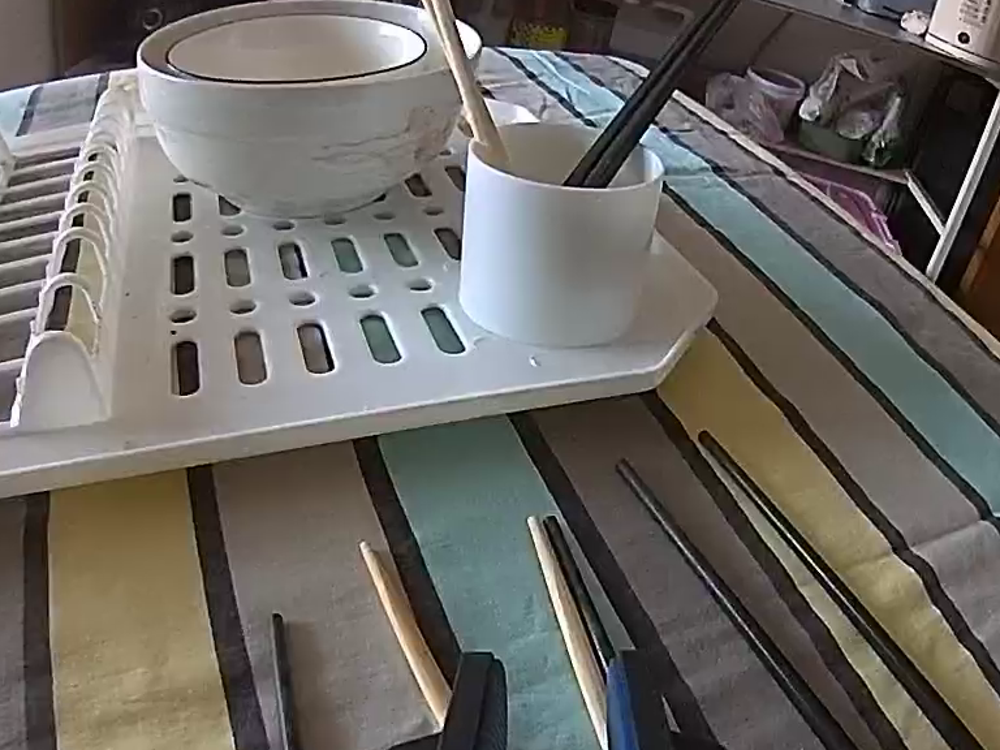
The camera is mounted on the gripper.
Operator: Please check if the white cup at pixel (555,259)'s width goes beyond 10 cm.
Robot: no
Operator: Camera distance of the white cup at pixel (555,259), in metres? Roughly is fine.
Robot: The white cup at pixel (555,259) lies at roughly 0.25 m from the camera.
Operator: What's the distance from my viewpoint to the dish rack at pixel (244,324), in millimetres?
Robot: The camera is separated from the dish rack at pixel (244,324) by 267 mm.
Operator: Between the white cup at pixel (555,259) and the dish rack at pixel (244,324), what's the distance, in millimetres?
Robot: As the crow flies, the white cup at pixel (555,259) to the dish rack at pixel (244,324) is 114 mm.
